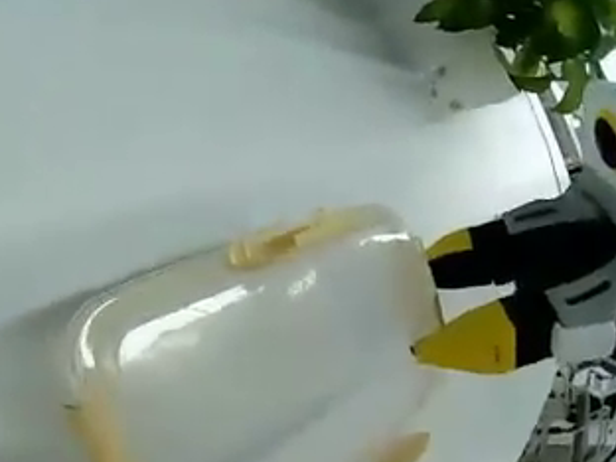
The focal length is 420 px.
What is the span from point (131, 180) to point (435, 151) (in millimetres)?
349

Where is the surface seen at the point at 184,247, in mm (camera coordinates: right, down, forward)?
(-62, 8, 204)

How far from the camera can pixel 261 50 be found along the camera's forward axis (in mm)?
297

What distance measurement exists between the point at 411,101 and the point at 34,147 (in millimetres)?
389

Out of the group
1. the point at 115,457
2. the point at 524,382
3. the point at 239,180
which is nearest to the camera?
the point at 115,457

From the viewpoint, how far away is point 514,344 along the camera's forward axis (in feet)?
0.51

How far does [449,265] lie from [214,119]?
0.16m

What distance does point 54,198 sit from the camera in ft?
0.54

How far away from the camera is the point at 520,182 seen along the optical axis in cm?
70.4

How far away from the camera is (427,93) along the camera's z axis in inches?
18.35

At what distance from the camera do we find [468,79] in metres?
0.43

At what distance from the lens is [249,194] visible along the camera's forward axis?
24.4 cm

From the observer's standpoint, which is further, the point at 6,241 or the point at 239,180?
the point at 239,180

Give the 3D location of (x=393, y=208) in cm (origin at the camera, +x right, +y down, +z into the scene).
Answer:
(7.3, -2.1, 34.9)

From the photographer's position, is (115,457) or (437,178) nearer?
(115,457)

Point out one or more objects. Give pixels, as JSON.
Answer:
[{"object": "clear plastic food container", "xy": [239, 358]}]

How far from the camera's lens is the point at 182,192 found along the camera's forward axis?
0.21 m

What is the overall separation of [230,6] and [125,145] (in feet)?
0.55
